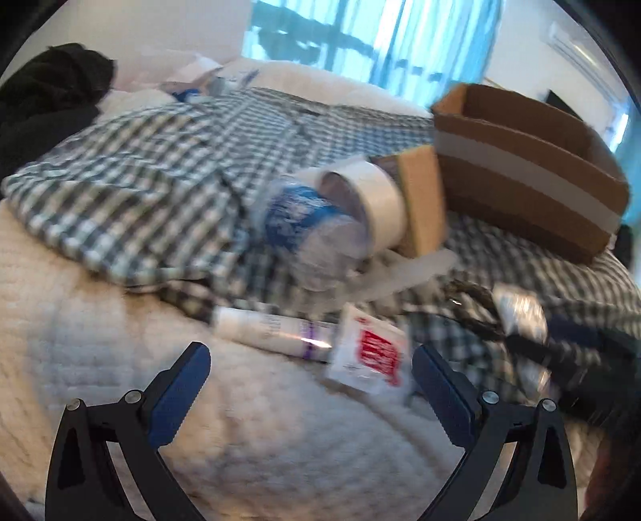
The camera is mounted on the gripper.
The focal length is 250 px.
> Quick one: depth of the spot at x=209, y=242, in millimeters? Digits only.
188
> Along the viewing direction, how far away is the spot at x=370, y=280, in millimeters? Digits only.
194
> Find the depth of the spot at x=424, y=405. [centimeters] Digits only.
14.1
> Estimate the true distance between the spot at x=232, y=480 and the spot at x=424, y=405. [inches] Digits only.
5.1
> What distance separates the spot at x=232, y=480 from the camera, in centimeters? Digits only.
8.0
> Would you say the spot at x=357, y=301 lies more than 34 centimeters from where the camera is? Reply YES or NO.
NO
